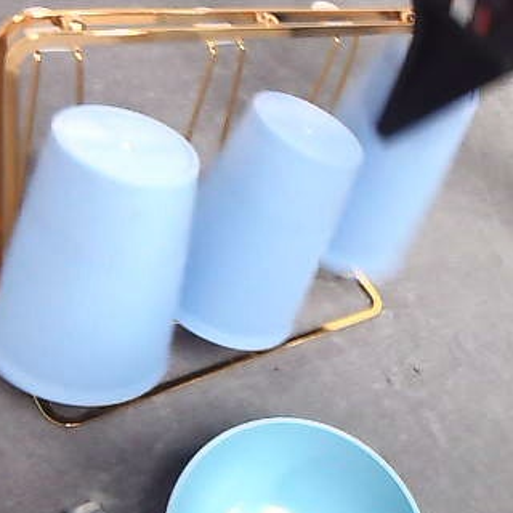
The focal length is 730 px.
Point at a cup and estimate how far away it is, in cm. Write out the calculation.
Pixel: (76, 329)
Endpoints: (55, 401), (150, 119)
Size in the image = √((150 − 55)² + (401 − 119)²) = 298 px
Physical size ≈ 12.9 cm
Depth = focal length × physical size ÷ size in the image = 730 × 12.9 ÷ 298 = 31.6 cm
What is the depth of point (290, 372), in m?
0.44
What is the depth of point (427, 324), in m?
0.51
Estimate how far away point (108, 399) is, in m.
0.32
